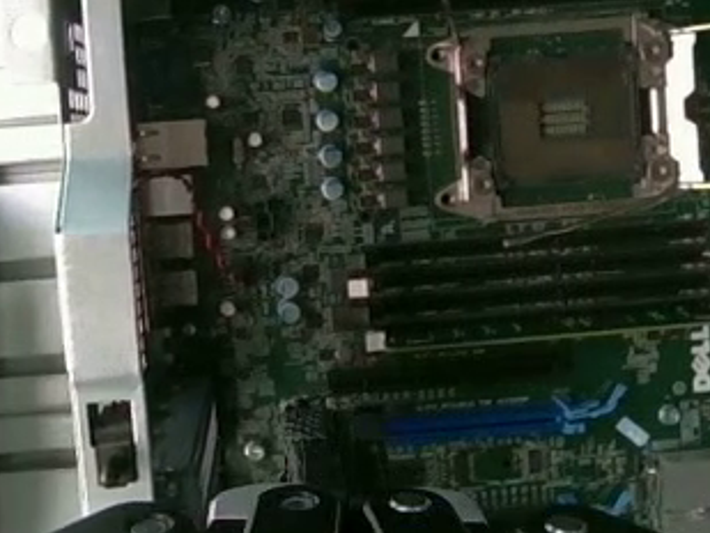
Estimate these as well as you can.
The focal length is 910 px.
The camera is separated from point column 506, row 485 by 373 millimetres.
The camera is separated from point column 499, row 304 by 358 millimetres.
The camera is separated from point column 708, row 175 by 356 millimetres.
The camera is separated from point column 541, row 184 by 356 millimetres.
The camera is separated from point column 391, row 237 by 355 millimetres.
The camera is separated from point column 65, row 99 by 209 millimetres.
